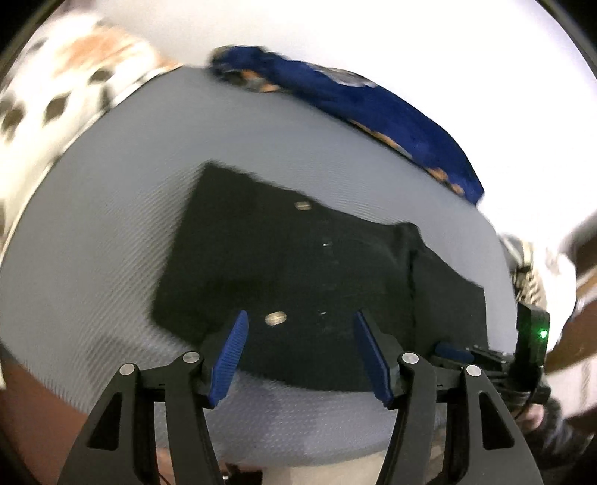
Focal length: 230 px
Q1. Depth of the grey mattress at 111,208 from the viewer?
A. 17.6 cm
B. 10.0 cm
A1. A

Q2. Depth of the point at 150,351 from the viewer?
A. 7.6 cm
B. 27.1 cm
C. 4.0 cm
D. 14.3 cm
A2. D

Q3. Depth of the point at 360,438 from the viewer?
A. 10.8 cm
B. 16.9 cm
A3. B

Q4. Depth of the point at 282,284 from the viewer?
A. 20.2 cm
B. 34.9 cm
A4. A

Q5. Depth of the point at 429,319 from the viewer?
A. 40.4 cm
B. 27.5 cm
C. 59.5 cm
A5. B

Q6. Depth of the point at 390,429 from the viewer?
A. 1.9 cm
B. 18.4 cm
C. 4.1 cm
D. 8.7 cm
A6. B

